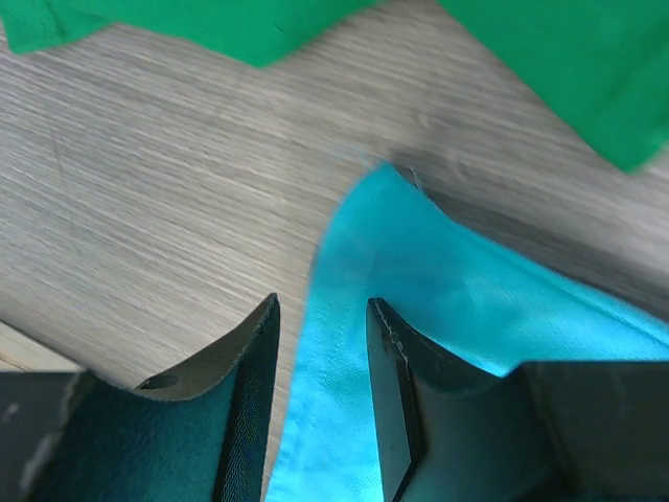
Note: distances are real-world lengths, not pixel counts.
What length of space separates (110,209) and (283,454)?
5.79 inches

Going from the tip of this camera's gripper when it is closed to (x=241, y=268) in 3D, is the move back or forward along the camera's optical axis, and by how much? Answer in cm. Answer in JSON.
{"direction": "forward", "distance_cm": 2.5}

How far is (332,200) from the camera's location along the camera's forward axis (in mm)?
147

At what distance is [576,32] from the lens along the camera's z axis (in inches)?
3.95

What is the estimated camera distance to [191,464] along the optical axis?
0.057 meters

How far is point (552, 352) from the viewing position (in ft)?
0.433

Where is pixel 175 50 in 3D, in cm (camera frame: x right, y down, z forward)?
(-5.7, -7.2, 14.4)

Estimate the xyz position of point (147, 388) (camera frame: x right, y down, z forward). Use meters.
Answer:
(-0.033, 0.024, 0.071)

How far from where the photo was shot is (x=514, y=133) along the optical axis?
0.118 meters

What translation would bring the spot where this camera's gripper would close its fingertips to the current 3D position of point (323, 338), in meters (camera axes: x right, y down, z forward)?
(-0.002, 0.017, 0.019)

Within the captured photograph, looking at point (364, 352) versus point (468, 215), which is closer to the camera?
point (468, 215)

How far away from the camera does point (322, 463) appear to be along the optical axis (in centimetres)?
19.6

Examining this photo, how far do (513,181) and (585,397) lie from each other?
0.103m

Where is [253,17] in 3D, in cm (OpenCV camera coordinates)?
(-2.3, -6.7, 11.6)

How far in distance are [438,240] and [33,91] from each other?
179 millimetres

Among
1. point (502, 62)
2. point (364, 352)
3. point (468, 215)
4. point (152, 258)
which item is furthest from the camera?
point (152, 258)

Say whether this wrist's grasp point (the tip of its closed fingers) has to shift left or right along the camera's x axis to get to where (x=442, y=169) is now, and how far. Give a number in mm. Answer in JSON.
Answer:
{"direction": "right", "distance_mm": 37}

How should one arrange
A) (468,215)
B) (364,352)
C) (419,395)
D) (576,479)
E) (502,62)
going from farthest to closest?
(364,352), (468,215), (502,62), (419,395), (576,479)

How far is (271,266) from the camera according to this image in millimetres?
168

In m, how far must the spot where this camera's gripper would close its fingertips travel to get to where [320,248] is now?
0.021

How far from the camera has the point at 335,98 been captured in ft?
0.432

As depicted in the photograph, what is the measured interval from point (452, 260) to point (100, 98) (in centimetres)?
15.0

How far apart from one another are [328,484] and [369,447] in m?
0.040

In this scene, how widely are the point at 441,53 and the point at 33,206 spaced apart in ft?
0.669

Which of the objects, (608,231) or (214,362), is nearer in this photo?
(214,362)

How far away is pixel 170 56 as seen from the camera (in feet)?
0.476

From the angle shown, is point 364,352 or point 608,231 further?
point 364,352
